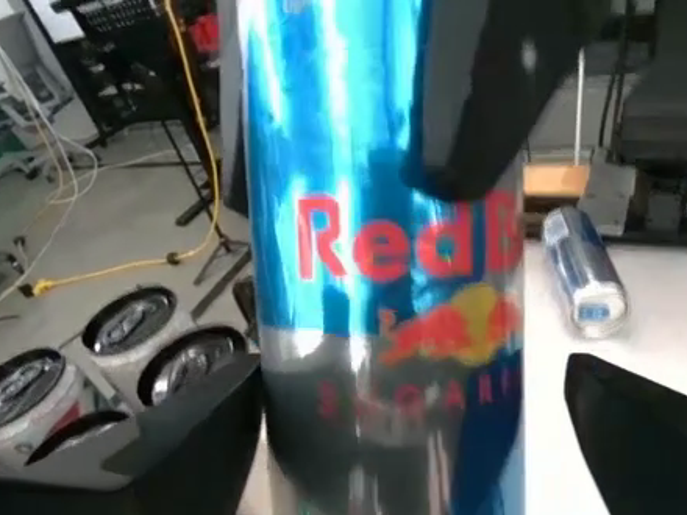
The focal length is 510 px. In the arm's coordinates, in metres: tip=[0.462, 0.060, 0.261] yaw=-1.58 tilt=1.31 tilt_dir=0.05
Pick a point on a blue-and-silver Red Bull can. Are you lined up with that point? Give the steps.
Blue-and-silver Red Bull can: at (384, 297)
Where the gripper would land if it went straight down: (411, 372)
Gap right in the image ≈ 0.000 m
Gap up in the image ≈ -0.017 m, ignoring height (the point only appears above the landing spot because of the viewpoint)
Image right, in the arm's axes = (cos(yaw), sin(yaw)) = (cos(-1.58), sin(-1.58)) = (-0.009, -1.000)
Image up, in the arm's axes = (-sin(yaw), cos(yaw)) = (1.000, -0.009)
Move = gap right · image right + gap up · image up = 0.000 · (-0.009, -1.000) + (-0.017) · (1.000, -0.009) = (-0.017, 0.000) m
Goal = tip + move = (0.462, 0.060) + (-0.017, 0.000) = (0.445, 0.060) m
Distance to move = √((-0.017)² + 0.000²) = 0.017 m
Lined up (within 0.02 m)? 0.017 < 0.02, so yes
